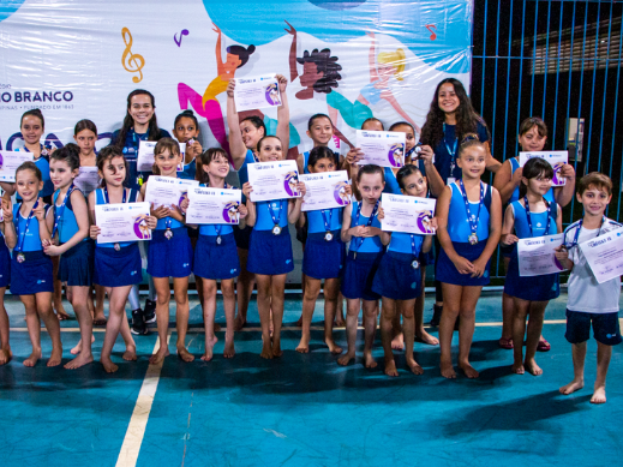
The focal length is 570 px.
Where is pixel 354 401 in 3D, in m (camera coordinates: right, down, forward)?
(0.29, 1.13, 3.86)

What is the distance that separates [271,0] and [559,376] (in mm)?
4378

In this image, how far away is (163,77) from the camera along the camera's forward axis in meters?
5.87

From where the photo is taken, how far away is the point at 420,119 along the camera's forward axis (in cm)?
619

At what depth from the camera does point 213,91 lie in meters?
5.94

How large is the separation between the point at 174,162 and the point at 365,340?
1.98 m

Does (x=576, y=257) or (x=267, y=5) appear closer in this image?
(x=576, y=257)

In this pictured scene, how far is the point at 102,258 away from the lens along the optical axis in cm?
412

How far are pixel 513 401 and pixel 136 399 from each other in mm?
2535

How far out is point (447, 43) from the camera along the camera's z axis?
241 inches

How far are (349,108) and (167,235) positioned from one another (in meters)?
2.71

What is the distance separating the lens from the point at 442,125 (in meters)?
4.85

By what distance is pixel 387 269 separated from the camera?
4145mm

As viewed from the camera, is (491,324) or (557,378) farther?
(491,324)

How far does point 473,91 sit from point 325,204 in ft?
32.0

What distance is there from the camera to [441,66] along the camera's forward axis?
6.13 metres

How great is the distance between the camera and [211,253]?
431 cm

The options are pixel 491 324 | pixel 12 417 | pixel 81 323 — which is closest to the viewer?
pixel 12 417

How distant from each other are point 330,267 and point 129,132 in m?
2.20

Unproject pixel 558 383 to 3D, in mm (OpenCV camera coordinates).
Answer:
(1762, 1074, 4227)

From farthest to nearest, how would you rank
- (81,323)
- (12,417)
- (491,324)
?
(491,324) > (81,323) > (12,417)

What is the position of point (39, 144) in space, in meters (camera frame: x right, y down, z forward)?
(-2.42, -0.79, 4.93)
